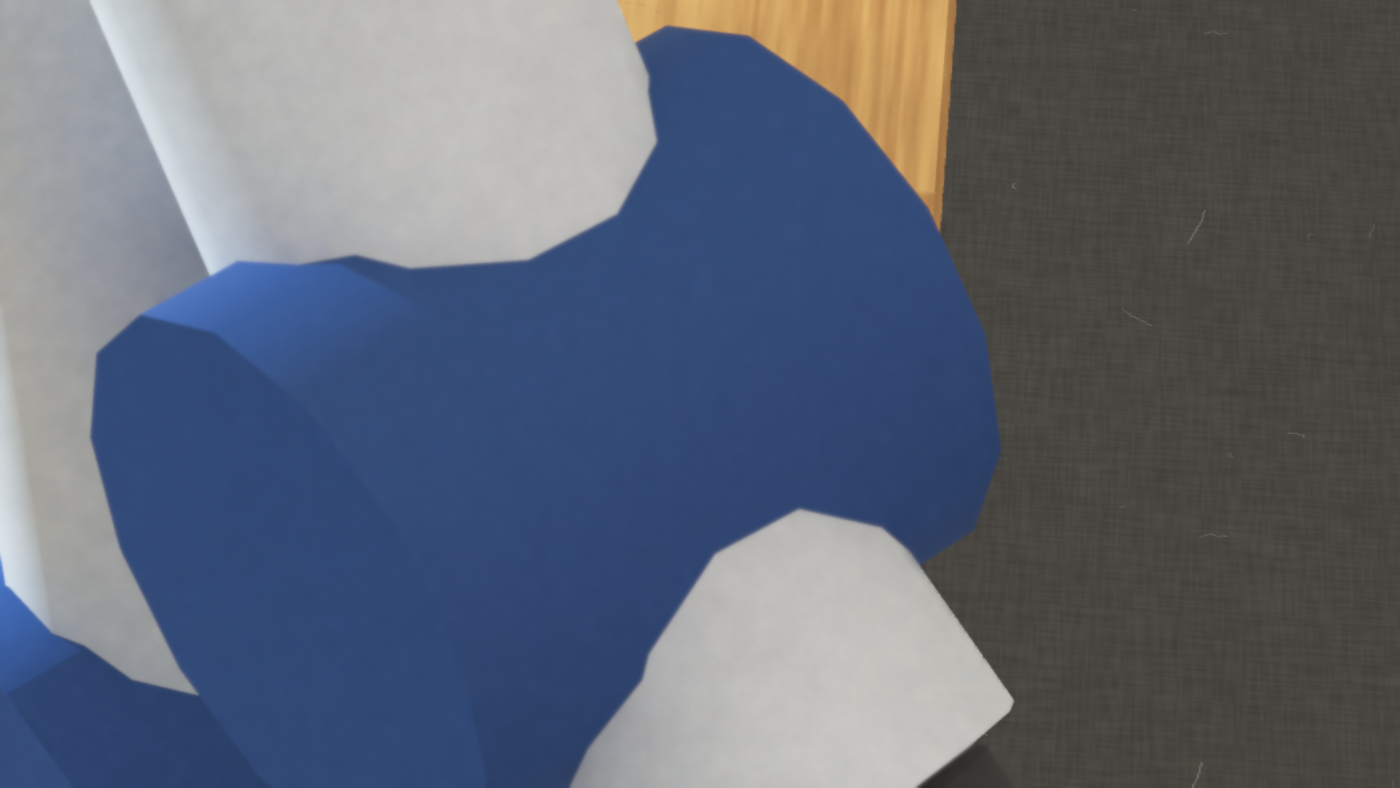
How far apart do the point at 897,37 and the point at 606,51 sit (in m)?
0.565

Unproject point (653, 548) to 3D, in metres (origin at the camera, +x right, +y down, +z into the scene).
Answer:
(-0.006, 0.021, 0.621)

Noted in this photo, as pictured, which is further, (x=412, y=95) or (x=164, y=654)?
(x=164, y=654)

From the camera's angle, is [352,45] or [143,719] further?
[143,719]

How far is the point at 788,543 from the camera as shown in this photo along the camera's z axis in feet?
2.085

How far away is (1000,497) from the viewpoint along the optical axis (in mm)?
2248

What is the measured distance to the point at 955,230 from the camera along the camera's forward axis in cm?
239.4

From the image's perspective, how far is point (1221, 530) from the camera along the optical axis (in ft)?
7.323

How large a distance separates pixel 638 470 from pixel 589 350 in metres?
0.018

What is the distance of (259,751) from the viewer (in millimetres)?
671

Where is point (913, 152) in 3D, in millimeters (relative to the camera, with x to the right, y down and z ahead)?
(55, -62, 1167)

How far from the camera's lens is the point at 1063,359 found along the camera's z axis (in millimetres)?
2322

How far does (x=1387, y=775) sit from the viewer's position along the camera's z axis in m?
2.115

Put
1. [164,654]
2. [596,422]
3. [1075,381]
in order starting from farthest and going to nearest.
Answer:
1. [1075,381]
2. [164,654]
3. [596,422]

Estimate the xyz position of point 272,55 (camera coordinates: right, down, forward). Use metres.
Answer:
(-0.059, -0.046, 0.623)

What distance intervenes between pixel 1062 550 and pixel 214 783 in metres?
1.464

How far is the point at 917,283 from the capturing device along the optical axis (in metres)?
0.646

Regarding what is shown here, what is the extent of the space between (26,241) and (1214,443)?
1601mm

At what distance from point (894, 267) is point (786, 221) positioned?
1.7cm

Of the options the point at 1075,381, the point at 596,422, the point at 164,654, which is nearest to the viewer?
the point at 596,422

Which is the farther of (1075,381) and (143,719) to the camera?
(1075,381)

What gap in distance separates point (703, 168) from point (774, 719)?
78 mm

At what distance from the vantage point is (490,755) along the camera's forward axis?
0.614 m
